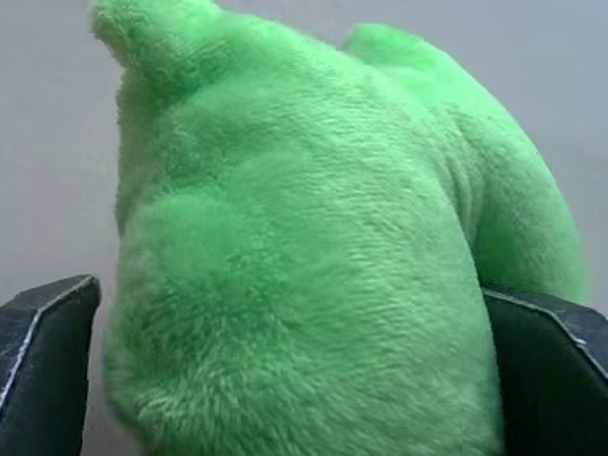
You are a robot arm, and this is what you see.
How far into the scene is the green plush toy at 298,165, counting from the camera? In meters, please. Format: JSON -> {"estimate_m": 0.080}
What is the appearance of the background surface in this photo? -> The background is a plain, smooth grey surface.
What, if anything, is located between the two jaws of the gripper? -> A fuzzy green plush object.
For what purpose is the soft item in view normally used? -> It appears to be a stuffed toy, which is normally used for play or comfort.
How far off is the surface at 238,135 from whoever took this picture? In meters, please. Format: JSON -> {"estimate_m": 0.083}
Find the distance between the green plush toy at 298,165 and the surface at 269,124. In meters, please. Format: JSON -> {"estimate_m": 0.007}
